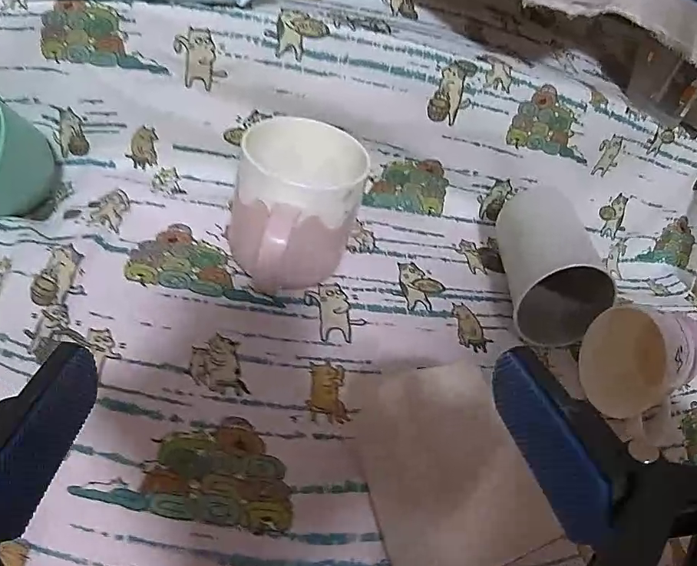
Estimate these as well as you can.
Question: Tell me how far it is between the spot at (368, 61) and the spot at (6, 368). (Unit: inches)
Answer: Approximately 12.6 in.

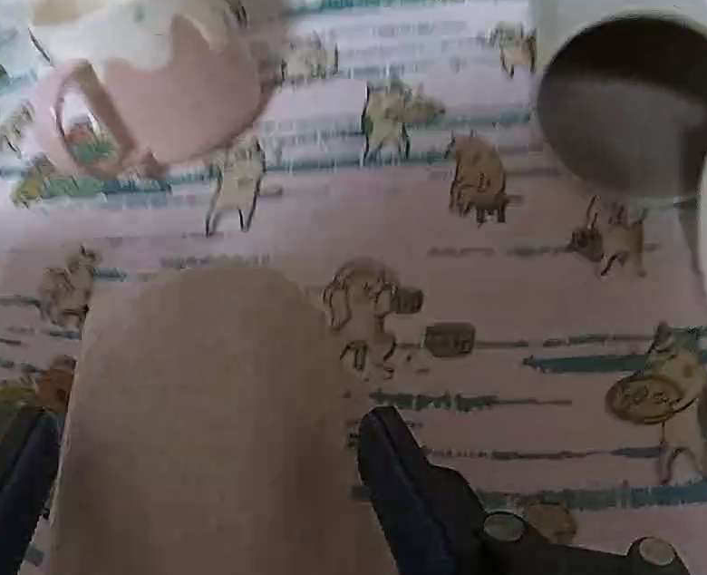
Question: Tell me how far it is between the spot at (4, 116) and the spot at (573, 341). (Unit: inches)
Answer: Approximately 14.4 in.

